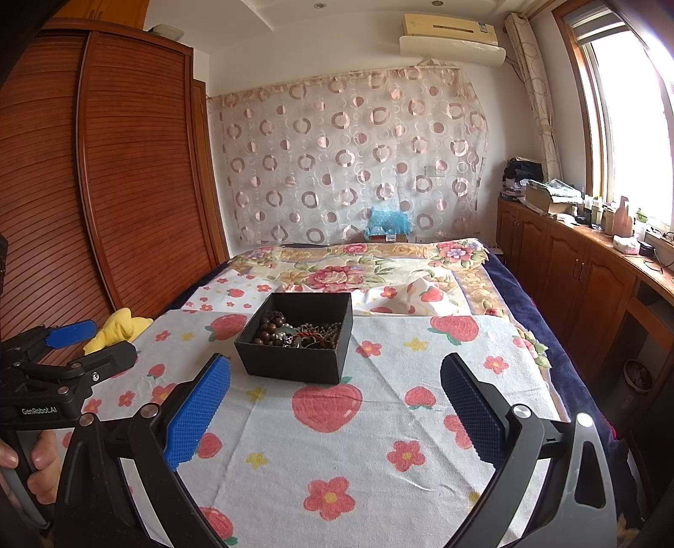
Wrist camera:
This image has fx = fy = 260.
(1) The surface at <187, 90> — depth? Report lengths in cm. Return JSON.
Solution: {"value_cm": 94.2}
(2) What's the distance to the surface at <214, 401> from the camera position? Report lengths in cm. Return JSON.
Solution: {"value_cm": 9.1}
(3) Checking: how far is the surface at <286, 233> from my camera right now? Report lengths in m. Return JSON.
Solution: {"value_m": 2.265}
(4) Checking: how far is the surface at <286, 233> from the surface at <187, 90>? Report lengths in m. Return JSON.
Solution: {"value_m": 1.500}
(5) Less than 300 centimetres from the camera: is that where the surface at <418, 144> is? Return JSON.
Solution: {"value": true}
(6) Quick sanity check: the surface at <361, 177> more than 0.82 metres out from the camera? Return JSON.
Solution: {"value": true}
